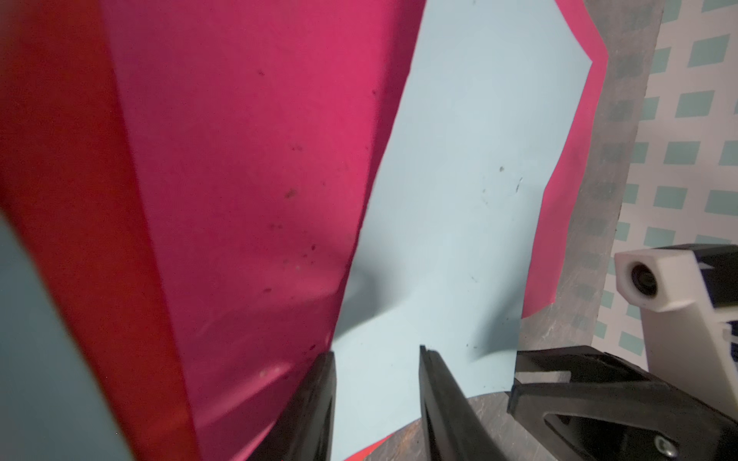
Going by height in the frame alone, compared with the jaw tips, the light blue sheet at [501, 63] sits higher.
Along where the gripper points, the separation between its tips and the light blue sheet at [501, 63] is 2.7 inches.
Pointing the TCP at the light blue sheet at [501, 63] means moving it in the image up.
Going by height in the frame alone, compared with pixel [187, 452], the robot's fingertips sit higher.
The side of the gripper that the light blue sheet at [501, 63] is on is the right.
